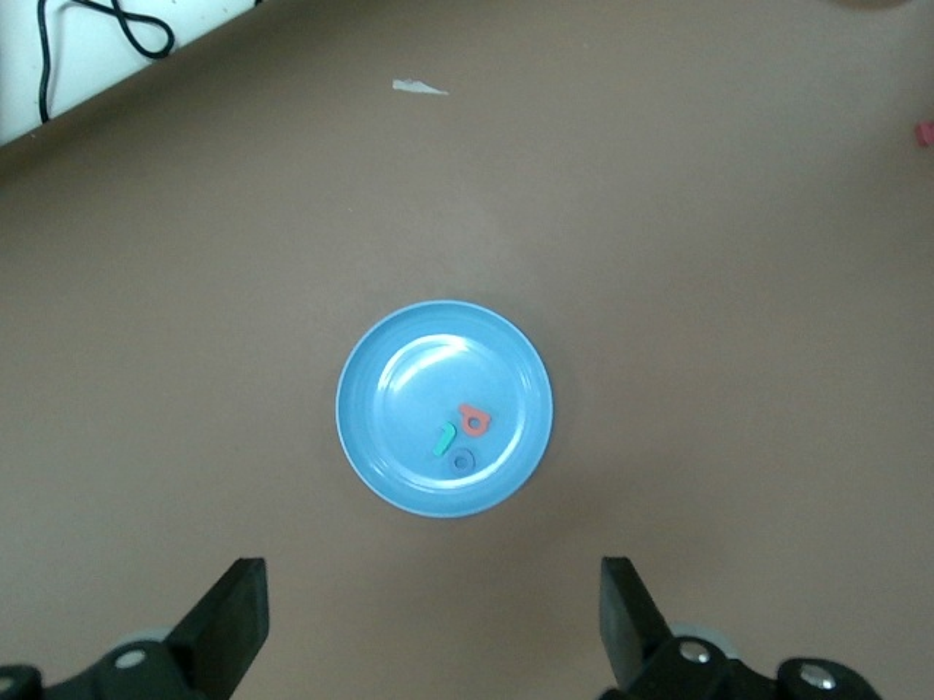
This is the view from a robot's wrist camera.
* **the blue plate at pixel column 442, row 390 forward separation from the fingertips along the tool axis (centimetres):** 37.2
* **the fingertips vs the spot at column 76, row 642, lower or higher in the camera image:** higher
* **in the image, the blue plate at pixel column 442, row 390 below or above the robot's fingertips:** above
